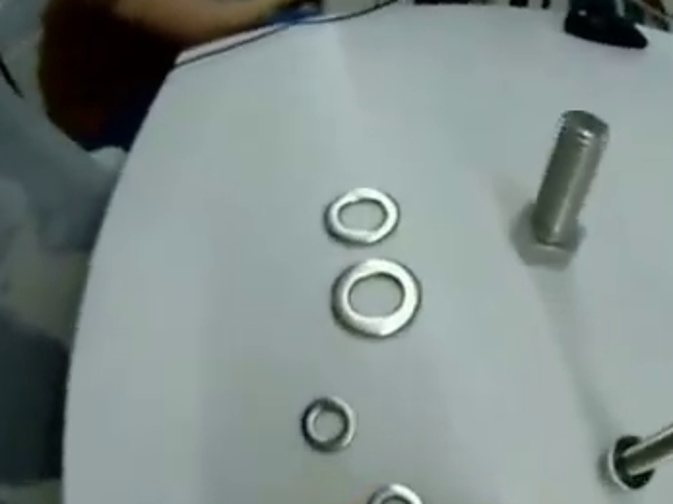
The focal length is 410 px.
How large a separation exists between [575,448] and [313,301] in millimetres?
117

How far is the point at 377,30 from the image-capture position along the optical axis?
37.2cm

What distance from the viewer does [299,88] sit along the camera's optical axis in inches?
11.76

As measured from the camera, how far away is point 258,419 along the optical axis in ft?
0.456

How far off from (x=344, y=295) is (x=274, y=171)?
99 mm

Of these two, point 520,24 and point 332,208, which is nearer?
point 332,208

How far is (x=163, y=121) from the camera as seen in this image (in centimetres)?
30.9

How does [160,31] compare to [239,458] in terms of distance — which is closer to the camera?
[239,458]

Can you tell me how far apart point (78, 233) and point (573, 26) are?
0.493 metres

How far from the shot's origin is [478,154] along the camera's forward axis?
0.718 ft

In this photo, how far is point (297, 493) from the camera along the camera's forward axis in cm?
11.9

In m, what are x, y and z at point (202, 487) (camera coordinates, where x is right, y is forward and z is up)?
(-0.051, 0.125, -0.081)

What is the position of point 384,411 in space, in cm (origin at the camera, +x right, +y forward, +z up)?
(1.6, 13.4, -5.5)

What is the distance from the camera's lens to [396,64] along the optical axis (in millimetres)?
308

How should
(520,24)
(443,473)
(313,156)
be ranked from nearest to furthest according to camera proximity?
(443,473) < (313,156) < (520,24)

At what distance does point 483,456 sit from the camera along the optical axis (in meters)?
0.117

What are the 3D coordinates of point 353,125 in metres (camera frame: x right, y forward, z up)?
(0.009, 0.252, 0.080)

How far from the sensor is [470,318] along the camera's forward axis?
0.152m

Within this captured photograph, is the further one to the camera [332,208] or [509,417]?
[332,208]

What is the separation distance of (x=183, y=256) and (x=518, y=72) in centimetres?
27.7

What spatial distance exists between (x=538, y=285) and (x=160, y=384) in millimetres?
164

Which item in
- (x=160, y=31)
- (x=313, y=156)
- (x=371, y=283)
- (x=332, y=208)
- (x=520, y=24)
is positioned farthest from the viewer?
(x=160, y=31)

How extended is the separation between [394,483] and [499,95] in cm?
25.6
